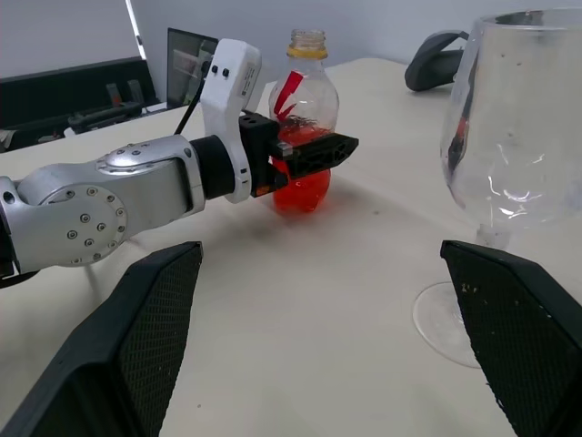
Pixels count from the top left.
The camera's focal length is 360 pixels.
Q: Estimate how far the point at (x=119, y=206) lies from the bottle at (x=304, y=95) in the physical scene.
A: Around 164 millimetres
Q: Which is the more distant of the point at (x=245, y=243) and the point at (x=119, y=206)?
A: The point at (x=245, y=243)
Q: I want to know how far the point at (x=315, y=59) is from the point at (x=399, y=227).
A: Around 164 millimetres
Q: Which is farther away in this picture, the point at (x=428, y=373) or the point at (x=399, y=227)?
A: The point at (x=399, y=227)
